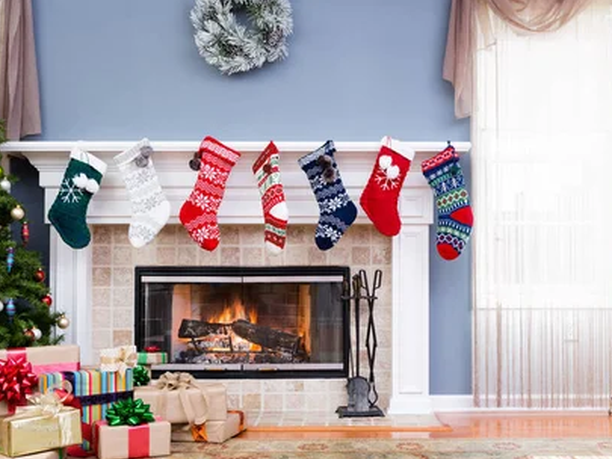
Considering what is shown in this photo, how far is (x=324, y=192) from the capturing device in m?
3.65

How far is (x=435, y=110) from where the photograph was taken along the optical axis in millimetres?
3902

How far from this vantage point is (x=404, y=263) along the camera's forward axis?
149 inches

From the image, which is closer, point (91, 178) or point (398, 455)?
point (398, 455)

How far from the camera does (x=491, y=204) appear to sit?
3.88 m

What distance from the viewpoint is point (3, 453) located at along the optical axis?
2709mm

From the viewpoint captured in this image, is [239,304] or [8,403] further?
[239,304]

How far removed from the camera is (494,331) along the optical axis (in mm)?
3835

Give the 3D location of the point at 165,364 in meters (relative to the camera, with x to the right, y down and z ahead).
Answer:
(-0.73, 0.71, 3.93)

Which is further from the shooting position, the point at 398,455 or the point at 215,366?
the point at 215,366

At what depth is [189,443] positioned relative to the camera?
3191 millimetres

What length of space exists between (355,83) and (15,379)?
2.16 m

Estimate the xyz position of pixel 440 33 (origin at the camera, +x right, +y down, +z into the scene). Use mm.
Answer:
(704, -1022, 3912)

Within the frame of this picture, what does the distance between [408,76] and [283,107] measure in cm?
68

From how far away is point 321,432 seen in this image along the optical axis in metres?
3.36

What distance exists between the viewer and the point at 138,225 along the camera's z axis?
3.65m

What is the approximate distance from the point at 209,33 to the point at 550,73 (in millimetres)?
1788

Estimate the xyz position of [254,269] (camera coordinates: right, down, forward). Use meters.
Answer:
(-0.27, 0.21, 3.94)

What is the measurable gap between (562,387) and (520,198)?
39.7 inches

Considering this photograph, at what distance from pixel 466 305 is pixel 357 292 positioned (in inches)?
24.0

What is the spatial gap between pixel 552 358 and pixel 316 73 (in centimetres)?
193
